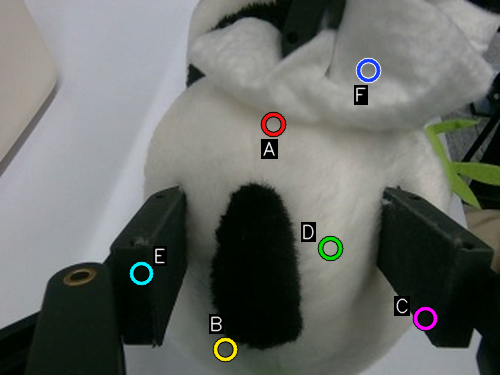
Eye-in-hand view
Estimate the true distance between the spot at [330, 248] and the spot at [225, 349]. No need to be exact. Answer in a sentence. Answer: It comes to 4 centimeters.
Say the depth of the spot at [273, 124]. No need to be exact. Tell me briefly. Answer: Approximately 8 centimeters.
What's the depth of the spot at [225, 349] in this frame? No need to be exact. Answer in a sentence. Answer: The camera is 9 centimeters from the spot at [225, 349].
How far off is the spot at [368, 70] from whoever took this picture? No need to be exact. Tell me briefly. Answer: Estimated at 8 centimeters.
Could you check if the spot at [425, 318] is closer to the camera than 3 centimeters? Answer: nope
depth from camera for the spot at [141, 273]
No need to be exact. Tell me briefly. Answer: Approximately 6 centimeters.
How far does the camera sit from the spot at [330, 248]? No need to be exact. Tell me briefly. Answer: Looks like 8 centimeters.
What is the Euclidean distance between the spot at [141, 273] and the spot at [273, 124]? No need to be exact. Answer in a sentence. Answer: That's roughly 4 centimeters.
